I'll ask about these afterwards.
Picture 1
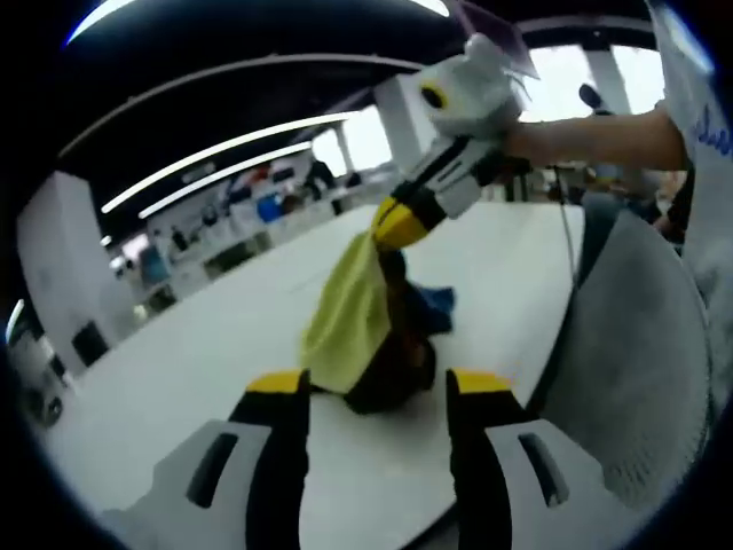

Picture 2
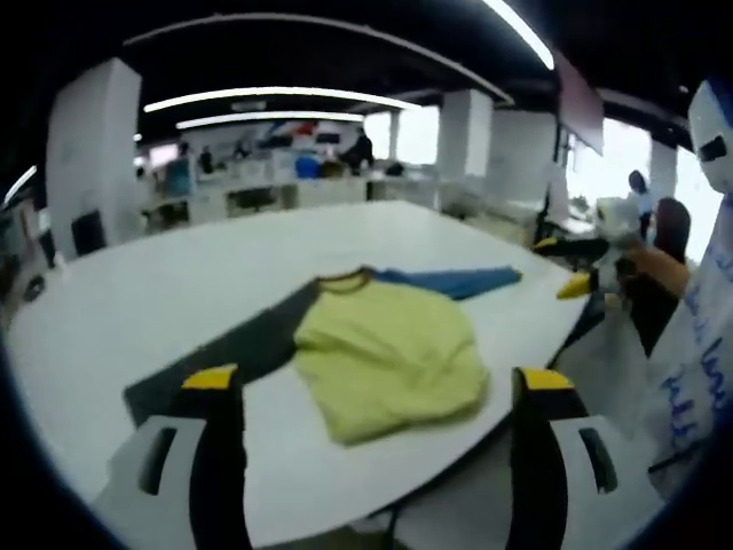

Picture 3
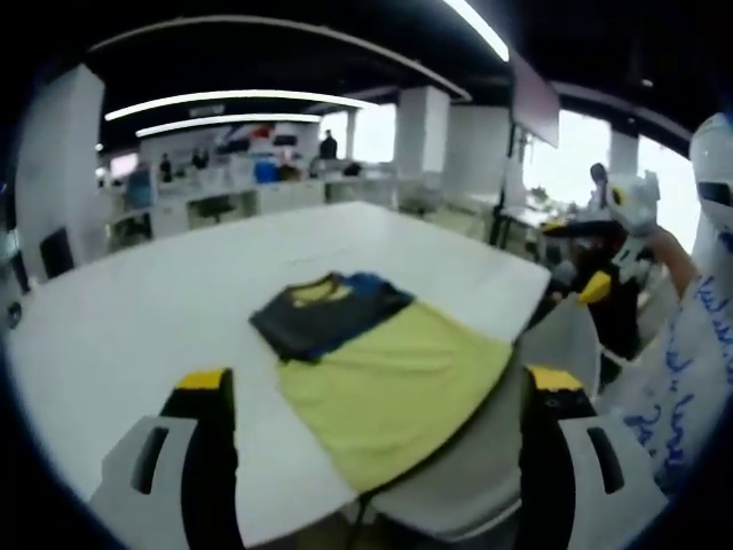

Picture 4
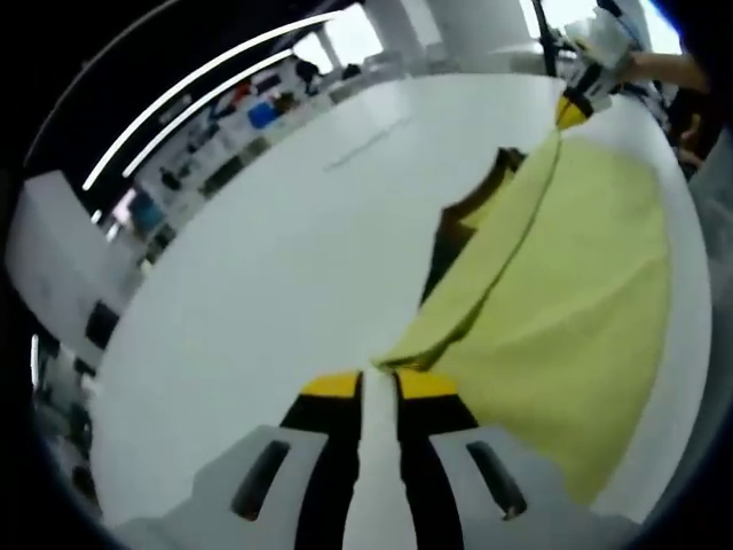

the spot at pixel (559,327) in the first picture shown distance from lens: 25.4 centimeters
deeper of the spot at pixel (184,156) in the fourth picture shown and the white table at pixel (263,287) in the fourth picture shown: The spot at pixel (184,156) in the fourth picture shown
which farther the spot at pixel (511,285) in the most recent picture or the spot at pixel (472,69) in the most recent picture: The spot at pixel (472,69) in the most recent picture
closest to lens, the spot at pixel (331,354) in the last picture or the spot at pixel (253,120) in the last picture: The spot at pixel (331,354) in the last picture
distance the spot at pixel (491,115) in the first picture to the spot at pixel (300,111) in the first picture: 557.3 centimeters
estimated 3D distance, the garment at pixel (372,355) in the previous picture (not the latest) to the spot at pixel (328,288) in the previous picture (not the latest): 22.9 centimeters
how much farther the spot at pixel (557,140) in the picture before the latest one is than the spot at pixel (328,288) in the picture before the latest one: 30.4 centimeters
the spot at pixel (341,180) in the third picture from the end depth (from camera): 255.8 centimeters
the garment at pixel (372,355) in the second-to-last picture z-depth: 38.9 centimeters
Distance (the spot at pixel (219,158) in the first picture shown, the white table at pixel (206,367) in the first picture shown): 649.7 centimeters
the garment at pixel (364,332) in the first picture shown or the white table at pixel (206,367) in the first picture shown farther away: The white table
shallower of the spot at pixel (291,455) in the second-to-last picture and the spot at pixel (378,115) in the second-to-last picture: The spot at pixel (291,455) in the second-to-last picture
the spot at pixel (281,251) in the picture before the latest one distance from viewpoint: 75.5 centimeters
